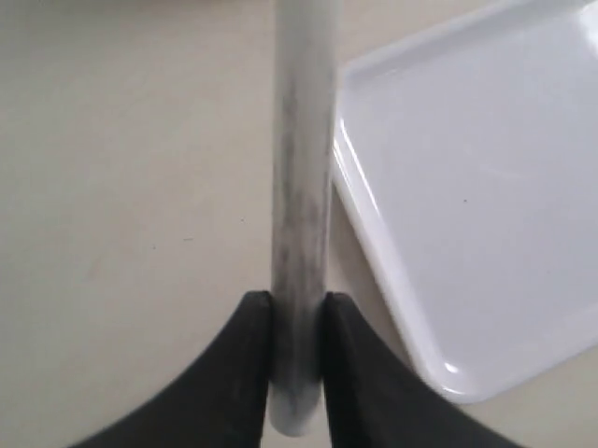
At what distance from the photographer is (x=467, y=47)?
0.844 feet

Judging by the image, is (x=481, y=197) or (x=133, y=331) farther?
(x=481, y=197)

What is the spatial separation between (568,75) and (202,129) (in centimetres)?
20.7

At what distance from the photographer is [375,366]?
0.268ft

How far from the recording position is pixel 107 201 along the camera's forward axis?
0.768ft

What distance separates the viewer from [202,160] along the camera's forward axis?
24.0cm

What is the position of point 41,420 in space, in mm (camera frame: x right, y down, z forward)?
(-126, 107, 229)

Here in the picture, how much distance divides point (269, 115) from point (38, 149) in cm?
11.6

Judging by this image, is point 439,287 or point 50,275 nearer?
point 50,275

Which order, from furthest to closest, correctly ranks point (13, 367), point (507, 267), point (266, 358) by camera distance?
point (507, 267) → point (13, 367) → point (266, 358)

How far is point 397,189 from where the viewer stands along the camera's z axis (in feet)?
0.821

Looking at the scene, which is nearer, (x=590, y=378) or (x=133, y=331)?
(x=133, y=331)

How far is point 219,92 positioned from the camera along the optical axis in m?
0.242

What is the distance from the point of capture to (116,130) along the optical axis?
0.235m

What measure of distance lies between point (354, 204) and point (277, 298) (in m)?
0.148

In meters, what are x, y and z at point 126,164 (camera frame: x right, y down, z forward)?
(-0.087, -0.020, 0.235)

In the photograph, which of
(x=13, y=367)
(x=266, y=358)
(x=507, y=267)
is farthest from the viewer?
(x=507, y=267)

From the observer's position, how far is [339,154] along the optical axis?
0.804 ft

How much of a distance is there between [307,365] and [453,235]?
17.0 cm

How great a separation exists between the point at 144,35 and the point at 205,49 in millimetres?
31

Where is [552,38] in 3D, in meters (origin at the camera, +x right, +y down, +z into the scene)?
(0.144, -0.093, 0.263)

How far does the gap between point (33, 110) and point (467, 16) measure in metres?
0.233

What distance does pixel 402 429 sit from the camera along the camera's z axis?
0.207 ft
